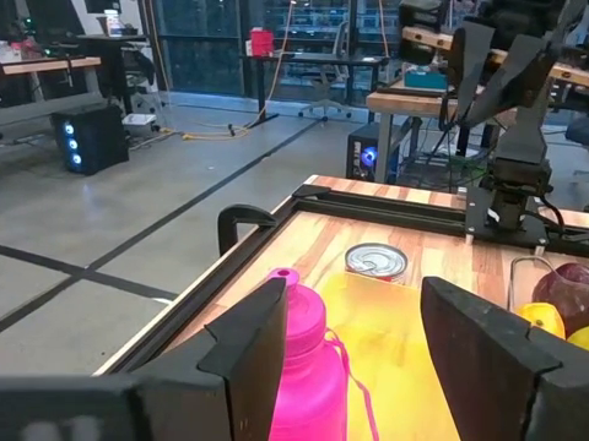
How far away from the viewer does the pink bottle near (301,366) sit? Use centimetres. 21.6
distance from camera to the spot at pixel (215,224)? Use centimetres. 255.9
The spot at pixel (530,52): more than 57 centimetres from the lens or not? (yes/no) No.
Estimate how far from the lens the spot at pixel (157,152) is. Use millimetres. 3896
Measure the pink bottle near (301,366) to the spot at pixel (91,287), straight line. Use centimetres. 204.3
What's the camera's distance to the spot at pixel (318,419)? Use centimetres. 21.9
